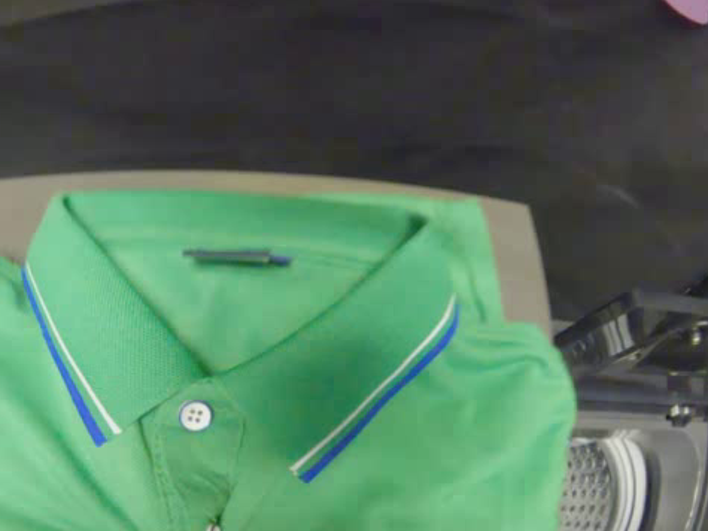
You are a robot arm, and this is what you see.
Is point [352, 41] more in the foreground than point [422, 231]?
Answer:
No.
Is it the case that point [112, 69] is closer to the camera than point [51, 227]?
Answer:
No.
Give me the range from the camera to point [438, 51]. Answer in centimeters. Digits only.
Answer:
51
Measure the straight-line distance from point [453, 464] to point [87, 324]. Answer in centimeters. Digits only.
Answer:
14
Give me the range from the camera to point [453, 464]. Answer in centimeters. Digits only.
Answer:
16
Judging from the image, how far is point [112, 69] from point [51, 227]? Answer in centimeters. Digits only.
Answer:
42
Length of the straight line joining point [422, 231] and point [352, 41]? Answer in centimeters. Digits only.
Answer:
41
